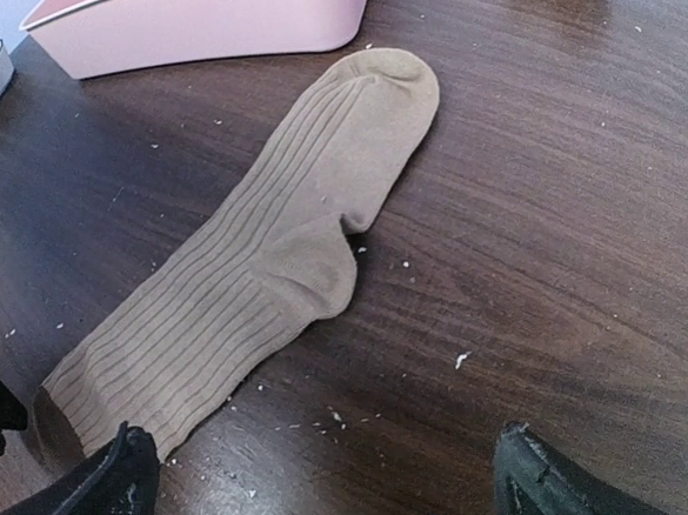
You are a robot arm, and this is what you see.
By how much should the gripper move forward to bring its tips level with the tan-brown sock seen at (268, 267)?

About 4.1 inches along the axis.

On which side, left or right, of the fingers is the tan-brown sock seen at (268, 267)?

Left, as far as I can tell.

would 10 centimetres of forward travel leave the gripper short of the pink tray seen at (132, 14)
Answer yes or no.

yes

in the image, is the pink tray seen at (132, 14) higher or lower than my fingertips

The pink tray seen at (132, 14) is higher in the image.

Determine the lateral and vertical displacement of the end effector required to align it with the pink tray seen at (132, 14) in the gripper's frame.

Go 5.3 inches left and 5.6 inches up.

